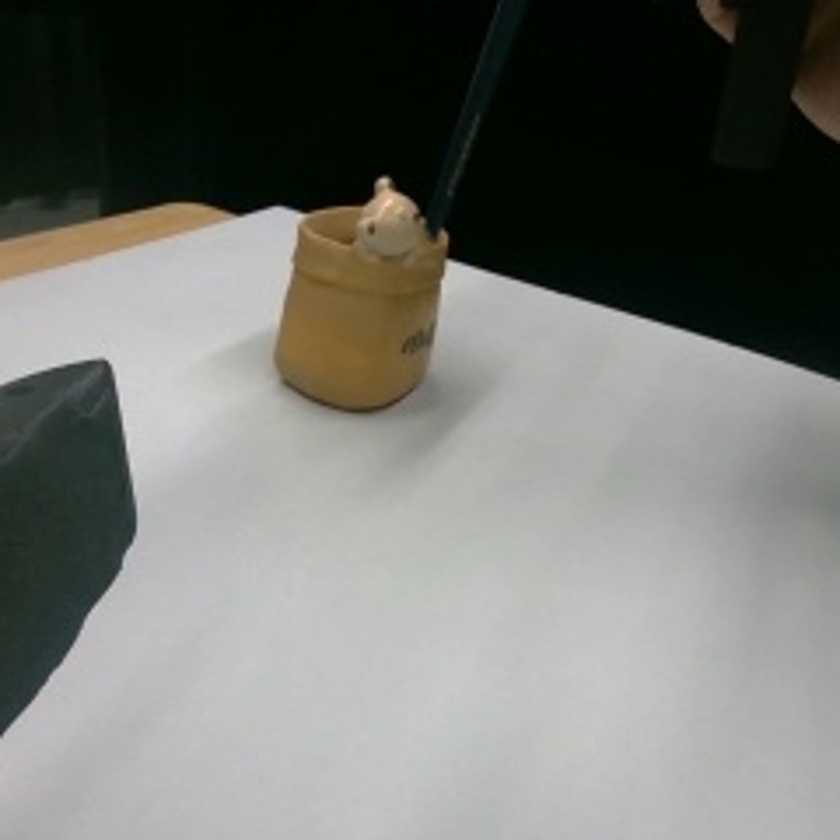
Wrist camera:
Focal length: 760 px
Operator: How wide is the small pale figurine seen at x=393, y=225 where the fingers would close on it (meters)? Leave out the unit.
Robot: 0.031
Operator: How far from the camera would you say the small pale figurine seen at x=393, y=225 is (meters)? Leave out the unit.
Robot: 0.318
